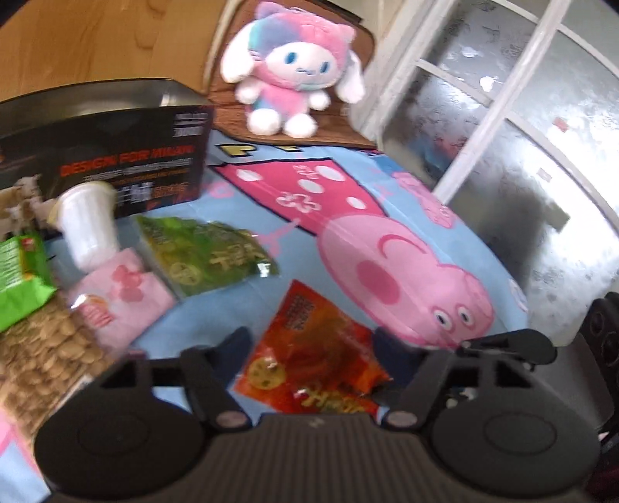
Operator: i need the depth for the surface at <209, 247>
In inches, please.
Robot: Roughly 6.8 inches
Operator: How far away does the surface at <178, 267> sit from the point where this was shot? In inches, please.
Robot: Roughly 5.9 inches
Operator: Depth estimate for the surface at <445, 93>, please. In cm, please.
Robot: Roughly 52.9 centimeters
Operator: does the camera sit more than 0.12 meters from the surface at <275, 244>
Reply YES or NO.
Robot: YES
